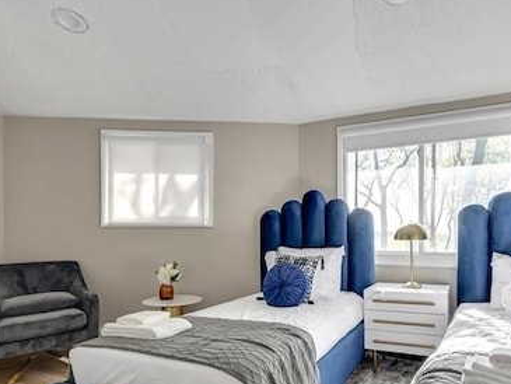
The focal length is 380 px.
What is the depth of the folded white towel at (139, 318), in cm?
203.1
